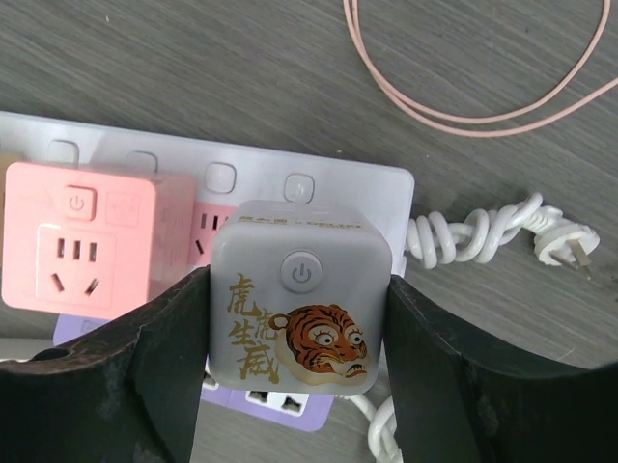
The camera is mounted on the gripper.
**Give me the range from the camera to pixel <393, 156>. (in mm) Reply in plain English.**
In camera coordinates, pixel <393, 156> has a depth of 251 millimeters.

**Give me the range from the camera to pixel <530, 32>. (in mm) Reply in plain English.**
In camera coordinates, pixel <530, 32> has a depth of 246 millimeters.

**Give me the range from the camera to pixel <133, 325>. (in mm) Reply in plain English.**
In camera coordinates, pixel <133, 325> has a depth of 93 millimeters.

